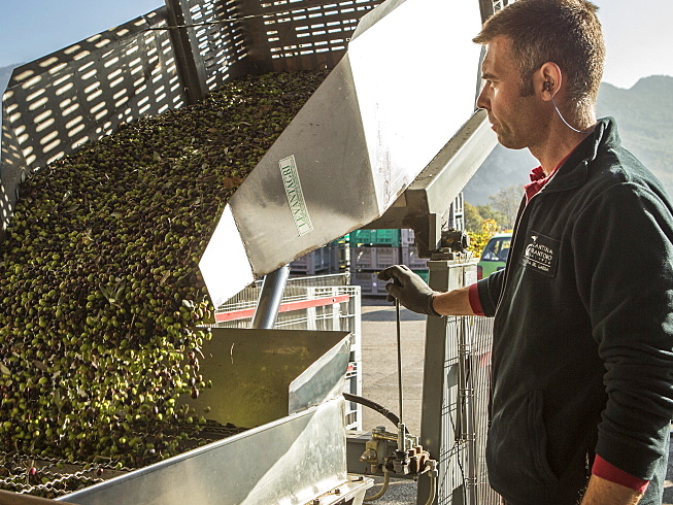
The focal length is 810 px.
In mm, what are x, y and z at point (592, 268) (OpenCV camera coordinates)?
(545, 35, 1769)

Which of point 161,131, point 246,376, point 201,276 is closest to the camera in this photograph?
point 201,276

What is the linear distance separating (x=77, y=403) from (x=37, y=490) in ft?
1.70

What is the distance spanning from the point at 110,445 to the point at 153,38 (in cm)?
199

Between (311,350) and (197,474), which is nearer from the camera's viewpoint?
(197,474)

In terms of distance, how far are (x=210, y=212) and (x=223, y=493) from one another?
962mm

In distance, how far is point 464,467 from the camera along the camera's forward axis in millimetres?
2943

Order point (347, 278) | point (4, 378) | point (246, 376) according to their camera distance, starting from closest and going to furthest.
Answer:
point (4, 378) → point (246, 376) → point (347, 278)

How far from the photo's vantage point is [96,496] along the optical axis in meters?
1.47

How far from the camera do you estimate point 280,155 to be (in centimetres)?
208

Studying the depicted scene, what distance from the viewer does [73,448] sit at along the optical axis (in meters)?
2.20

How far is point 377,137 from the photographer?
88.9 inches

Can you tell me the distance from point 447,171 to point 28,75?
1587 mm

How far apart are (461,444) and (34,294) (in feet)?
5.16

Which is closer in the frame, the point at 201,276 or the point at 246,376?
the point at 201,276

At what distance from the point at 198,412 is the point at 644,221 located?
165 centimetres

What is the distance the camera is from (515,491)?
1.95 metres

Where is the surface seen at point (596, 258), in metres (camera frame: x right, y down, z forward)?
(0.55, 0.01, 1.76)

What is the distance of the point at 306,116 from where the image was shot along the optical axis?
2065 millimetres

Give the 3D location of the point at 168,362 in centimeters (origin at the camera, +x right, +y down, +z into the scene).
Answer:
(-48, 31, 227)

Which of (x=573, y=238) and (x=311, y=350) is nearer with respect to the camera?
(x=573, y=238)

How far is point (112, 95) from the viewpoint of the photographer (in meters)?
3.38

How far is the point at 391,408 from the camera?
8457 mm
